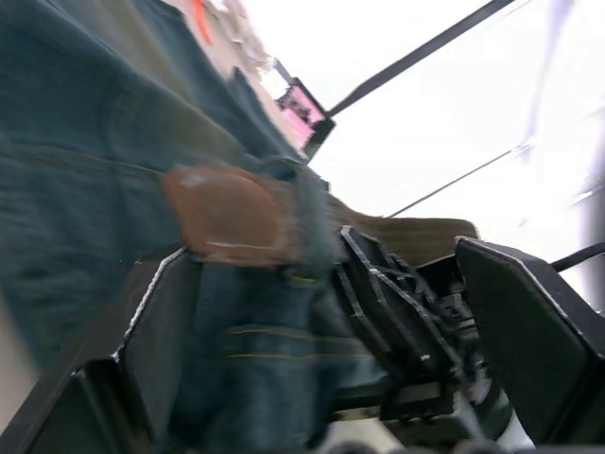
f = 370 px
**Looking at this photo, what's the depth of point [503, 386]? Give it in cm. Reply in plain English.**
From the viewpoint of this photo, point [503, 386] is 7.9 centimeters away.

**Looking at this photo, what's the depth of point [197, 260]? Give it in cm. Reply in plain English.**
From the viewpoint of this photo, point [197, 260] is 8.8 centimeters away.

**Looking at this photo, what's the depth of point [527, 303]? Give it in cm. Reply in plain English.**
From the viewpoint of this photo, point [527, 303] is 7.1 centimeters away.

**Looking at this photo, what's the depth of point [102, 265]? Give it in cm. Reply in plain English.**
From the viewpoint of this photo, point [102, 265] is 12.6 centimeters away.

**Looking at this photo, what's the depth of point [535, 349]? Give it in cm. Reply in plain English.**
From the viewpoint of this photo, point [535, 349] is 6.9 centimeters away.

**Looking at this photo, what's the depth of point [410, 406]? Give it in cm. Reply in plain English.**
From the viewpoint of this photo, point [410, 406] is 15.7 centimeters away.

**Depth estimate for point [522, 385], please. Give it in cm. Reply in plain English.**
The range from the camera to point [522, 385] is 7.3 centimeters.

